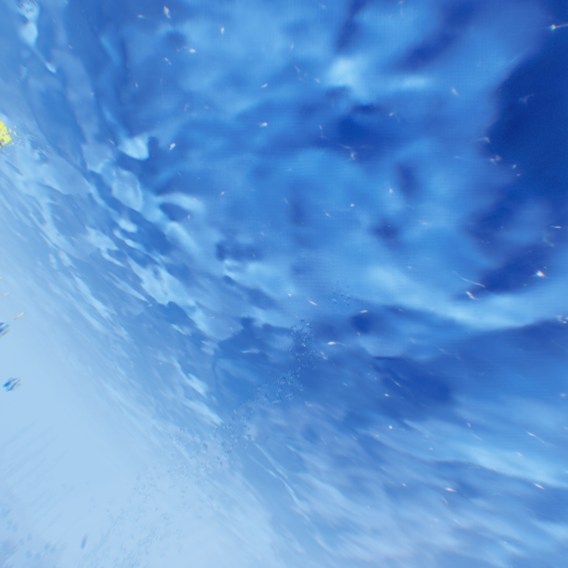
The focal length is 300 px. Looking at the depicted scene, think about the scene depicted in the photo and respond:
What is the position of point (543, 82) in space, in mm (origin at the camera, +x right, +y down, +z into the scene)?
(3995, -3105, 4595)

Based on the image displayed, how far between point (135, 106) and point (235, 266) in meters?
6.10

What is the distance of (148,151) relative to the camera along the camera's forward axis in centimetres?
1014

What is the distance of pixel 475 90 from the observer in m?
5.04

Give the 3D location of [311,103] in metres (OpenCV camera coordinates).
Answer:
(0.61, -4.02, 6.53)

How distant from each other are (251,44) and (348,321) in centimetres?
750

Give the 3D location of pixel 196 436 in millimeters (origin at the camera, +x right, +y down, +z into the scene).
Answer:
(-6818, 11882, 23170)

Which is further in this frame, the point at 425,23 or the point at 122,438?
the point at 122,438

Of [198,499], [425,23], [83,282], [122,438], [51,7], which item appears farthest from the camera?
[122,438]

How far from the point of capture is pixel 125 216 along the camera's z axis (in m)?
13.0

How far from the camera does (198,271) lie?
1209 cm

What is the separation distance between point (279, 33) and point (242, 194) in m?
3.90

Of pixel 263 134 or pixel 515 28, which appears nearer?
pixel 515 28

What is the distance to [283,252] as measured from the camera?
29.9ft

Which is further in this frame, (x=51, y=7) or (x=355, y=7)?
(x=51, y=7)

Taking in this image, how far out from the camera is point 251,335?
1228cm

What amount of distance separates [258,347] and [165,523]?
80.3m

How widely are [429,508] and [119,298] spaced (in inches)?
730

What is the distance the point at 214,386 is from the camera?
1679cm

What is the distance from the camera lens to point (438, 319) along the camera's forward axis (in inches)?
294

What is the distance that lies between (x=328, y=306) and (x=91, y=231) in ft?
45.3

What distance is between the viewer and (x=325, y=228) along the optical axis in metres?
7.91

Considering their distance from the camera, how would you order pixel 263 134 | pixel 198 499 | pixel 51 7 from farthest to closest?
pixel 198 499 → pixel 51 7 → pixel 263 134
